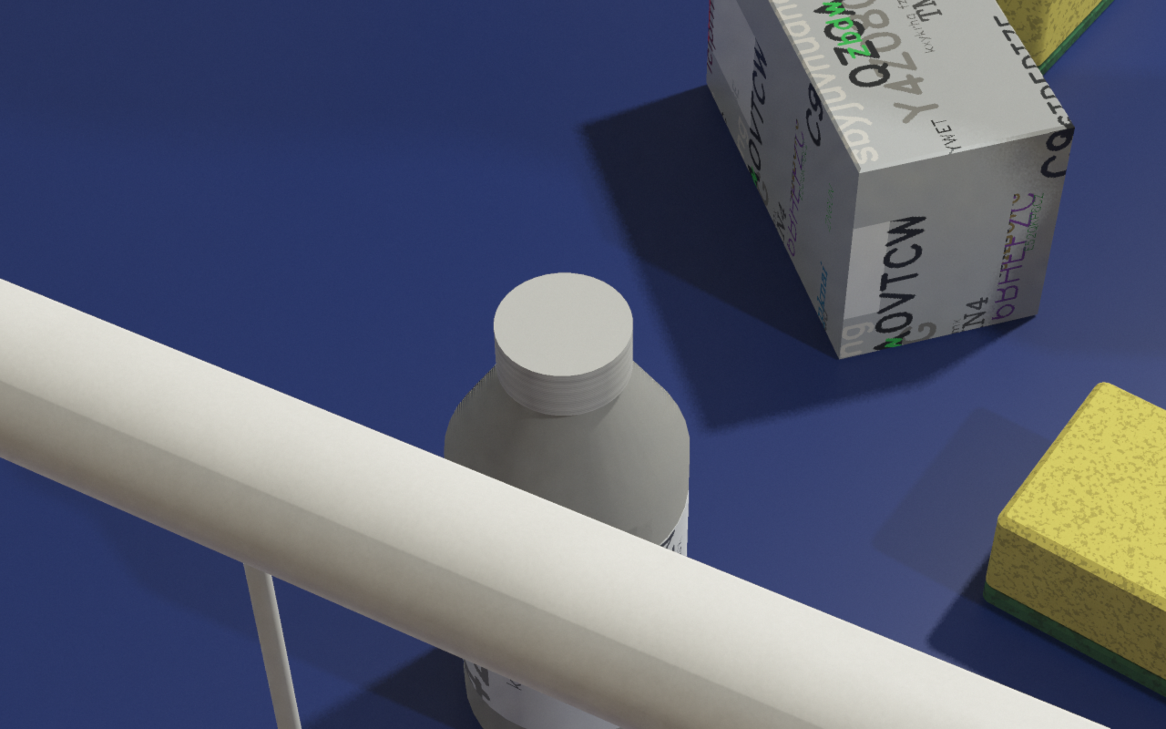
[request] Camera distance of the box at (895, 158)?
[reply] 0.611 metres
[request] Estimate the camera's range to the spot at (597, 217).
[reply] 0.705 metres
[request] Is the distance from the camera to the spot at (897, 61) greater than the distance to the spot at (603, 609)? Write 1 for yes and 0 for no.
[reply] 1
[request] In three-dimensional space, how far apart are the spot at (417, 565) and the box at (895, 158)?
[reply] 0.319 metres
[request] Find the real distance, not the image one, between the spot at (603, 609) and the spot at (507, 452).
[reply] 0.191 metres
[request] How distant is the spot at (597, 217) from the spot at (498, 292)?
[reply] 0.043 metres
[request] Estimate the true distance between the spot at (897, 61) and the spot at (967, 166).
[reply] 0.039 metres
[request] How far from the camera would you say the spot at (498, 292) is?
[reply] 0.684 metres
